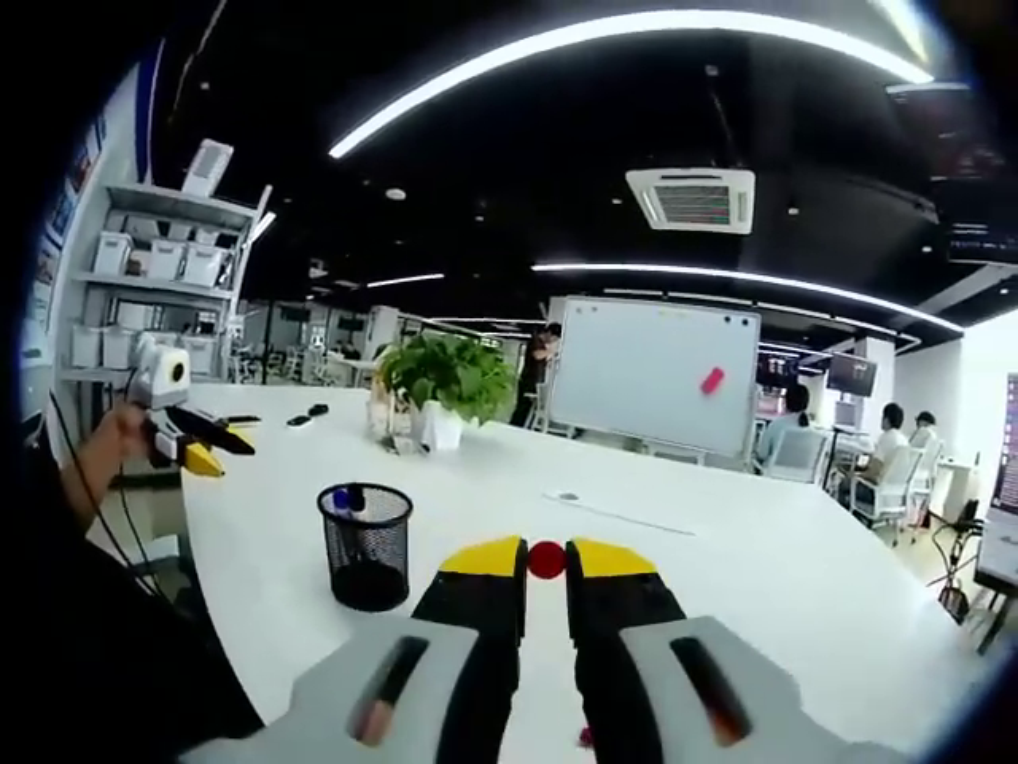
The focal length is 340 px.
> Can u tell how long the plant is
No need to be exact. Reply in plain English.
My estimate is 14 inches.
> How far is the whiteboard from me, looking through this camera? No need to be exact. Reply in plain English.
The whiteboard sits about 56 inches away.
